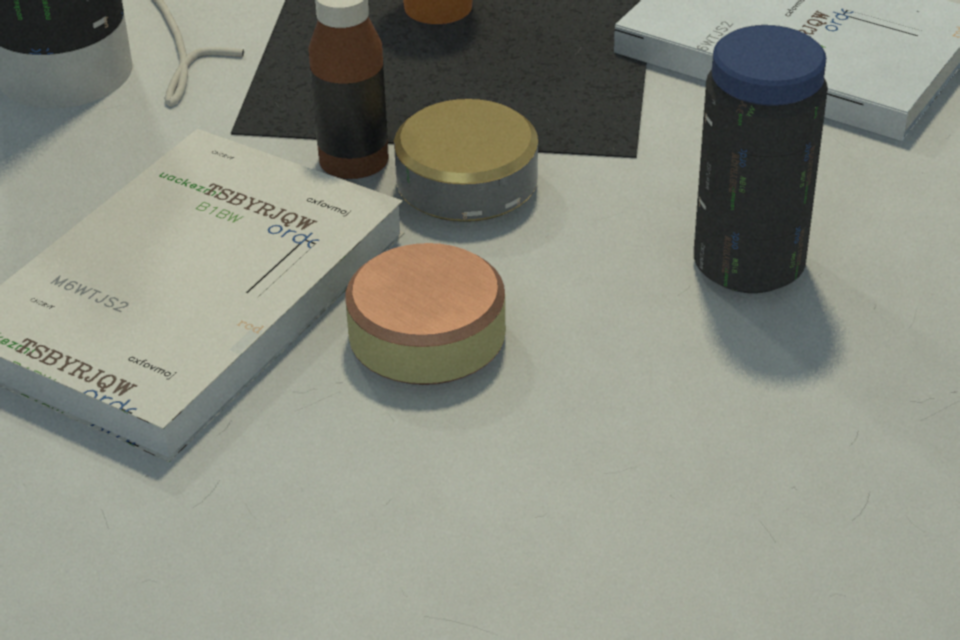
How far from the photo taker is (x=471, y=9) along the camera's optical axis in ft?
4.08

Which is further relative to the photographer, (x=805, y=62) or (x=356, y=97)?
(x=356, y=97)

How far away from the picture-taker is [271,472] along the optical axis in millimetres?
906

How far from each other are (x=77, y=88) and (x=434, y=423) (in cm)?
38.2

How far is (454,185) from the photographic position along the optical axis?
40.86 inches

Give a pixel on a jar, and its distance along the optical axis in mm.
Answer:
(759,157), 941 mm

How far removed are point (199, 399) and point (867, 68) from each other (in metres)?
0.49

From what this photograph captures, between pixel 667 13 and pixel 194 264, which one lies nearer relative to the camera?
pixel 194 264

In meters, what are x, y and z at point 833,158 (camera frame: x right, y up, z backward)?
(0.216, 0.099, -1.105)

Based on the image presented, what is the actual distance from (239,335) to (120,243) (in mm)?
110

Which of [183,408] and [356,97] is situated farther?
[356,97]

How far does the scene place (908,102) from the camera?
1109 mm

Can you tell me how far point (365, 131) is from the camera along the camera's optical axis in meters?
1.07

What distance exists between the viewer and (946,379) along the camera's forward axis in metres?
0.95

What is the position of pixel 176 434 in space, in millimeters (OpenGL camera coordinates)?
(-153, -58, -913)

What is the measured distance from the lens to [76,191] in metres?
1.09

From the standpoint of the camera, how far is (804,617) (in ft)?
2.72

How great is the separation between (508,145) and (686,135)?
0.434ft
